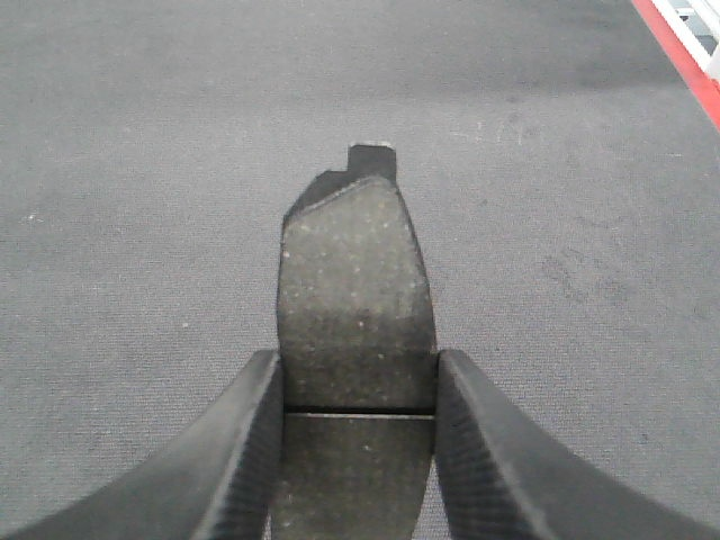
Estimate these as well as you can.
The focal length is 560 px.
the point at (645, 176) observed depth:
47.2 centimeters.
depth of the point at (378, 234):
11.6 centimeters.
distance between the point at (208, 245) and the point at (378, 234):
33.6 centimeters.
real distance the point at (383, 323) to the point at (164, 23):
64.1 centimeters.
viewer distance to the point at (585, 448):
32.9 centimeters.
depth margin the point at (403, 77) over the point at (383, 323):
45.6 centimeters.
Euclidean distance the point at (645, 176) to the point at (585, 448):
25.3 centimeters.
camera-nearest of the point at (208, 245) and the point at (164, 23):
The point at (208, 245).
